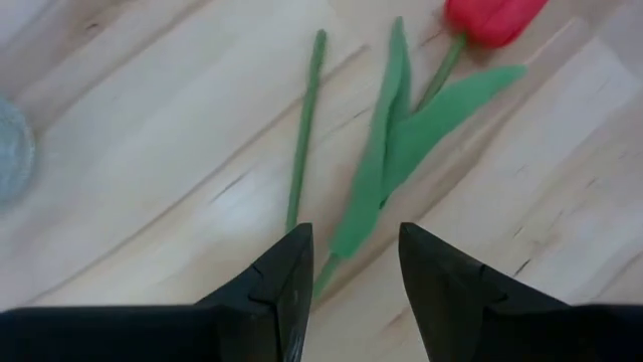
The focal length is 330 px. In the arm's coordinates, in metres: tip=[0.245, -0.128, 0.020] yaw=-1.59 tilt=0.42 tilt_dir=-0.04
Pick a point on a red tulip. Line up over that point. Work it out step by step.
Red tulip: pixel (492, 19)
Where the gripper would land: (350, 230)
Offset right in the picture ≈ 0.056 m
Offset up in the picture ≈ 0.085 m
Picture right, in the arm's axes = (cos(yaw), sin(yaw)) = (cos(-1.59), sin(-1.59)) = (-0.019, -1.000)
Picture up, in the arm's axes = (-sin(yaw), cos(yaw)) = (1.000, -0.019)
Move = offset right × picture right + offset up × picture up = 0.056 × (-0.019, -1.000) + 0.085 × (1.000, -0.019) = (0.084, -0.058) m
Target = tip + move = (0.245, -0.128) + (0.084, -0.058) = (0.329, -0.186) m
Length of the move = √(0.084² + (-0.058)²) = 0.102 m
Already lined up (within 0.02 m)? 0.102 ≥ 0.02, so no
